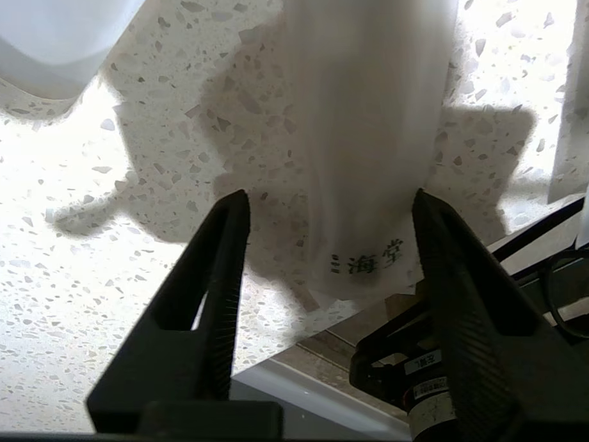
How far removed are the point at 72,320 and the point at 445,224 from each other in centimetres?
16.1

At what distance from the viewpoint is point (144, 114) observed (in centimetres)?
11.2

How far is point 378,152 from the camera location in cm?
11.5

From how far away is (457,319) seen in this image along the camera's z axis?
0.09 m

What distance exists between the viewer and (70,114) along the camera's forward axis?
11.3 centimetres

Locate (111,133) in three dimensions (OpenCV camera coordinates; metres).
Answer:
(-0.051, -0.024, 0.116)

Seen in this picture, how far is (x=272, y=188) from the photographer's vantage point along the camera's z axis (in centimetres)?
12.9

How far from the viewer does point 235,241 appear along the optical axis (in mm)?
108

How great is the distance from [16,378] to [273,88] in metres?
0.22

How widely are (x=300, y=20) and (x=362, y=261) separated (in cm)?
8.2

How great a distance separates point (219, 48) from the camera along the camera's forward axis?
3.91 inches

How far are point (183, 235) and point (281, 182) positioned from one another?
0.137ft

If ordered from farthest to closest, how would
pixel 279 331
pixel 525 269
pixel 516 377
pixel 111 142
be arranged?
pixel 525 269 → pixel 279 331 → pixel 111 142 → pixel 516 377

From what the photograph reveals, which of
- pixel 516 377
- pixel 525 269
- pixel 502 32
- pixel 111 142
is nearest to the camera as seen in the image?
pixel 516 377

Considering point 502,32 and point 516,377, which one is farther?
point 502,32

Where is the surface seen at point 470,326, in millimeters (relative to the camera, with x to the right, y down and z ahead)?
(36, 22, 85)

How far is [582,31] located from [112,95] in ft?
0.38

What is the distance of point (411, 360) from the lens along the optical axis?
34.0 centimetres

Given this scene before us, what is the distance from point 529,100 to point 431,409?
0.27 metres

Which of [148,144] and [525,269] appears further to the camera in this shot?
[525,269]

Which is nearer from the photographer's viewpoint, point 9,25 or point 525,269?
point 9,25

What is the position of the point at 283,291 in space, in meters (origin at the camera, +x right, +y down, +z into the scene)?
(-0.004, 0.028, 0.166)

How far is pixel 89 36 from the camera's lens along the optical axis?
3.92 inches
